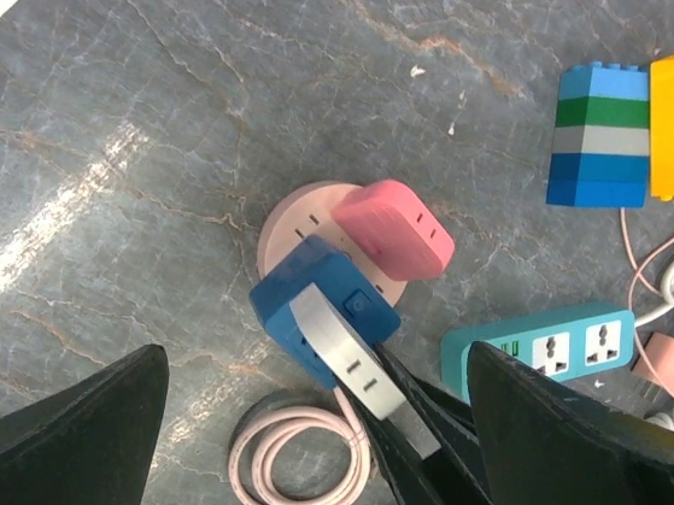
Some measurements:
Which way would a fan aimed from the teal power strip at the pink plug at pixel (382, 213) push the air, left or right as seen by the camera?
Left

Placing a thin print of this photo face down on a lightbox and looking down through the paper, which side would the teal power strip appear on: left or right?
Left

